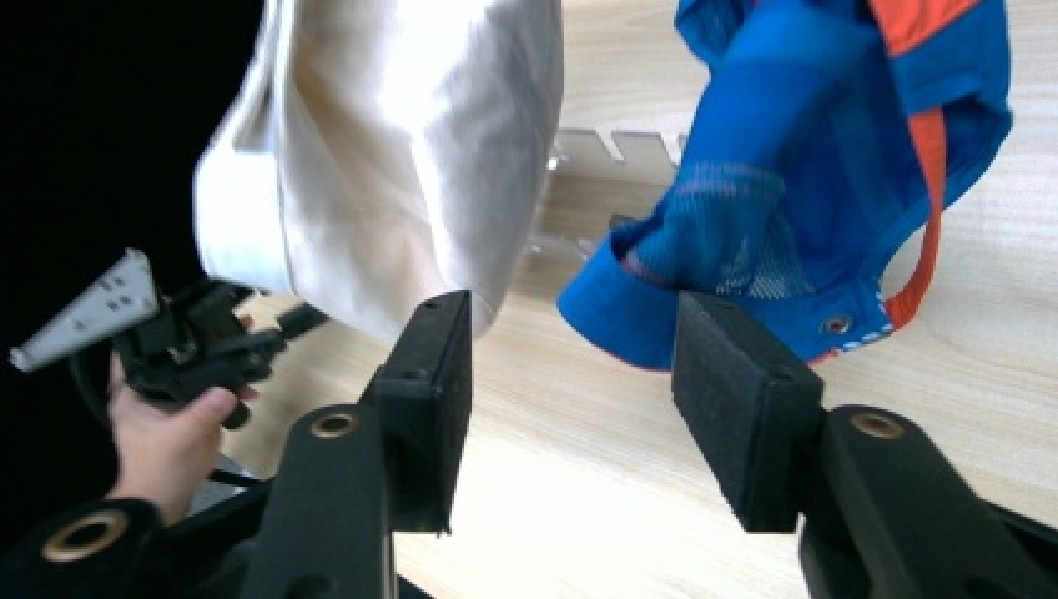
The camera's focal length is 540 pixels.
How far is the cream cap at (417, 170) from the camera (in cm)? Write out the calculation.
Physical span ~ 13.3 cm
Endpoints: (198, 170), (545, 170)
Apparent span = 545 - 198 = 347 px
Distance = focal length * physical span / apparent span = 540 * 13.3 / 347 = 20.7 cm
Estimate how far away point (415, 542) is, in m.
0.391
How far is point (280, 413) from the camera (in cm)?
49.1
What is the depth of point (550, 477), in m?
0.349
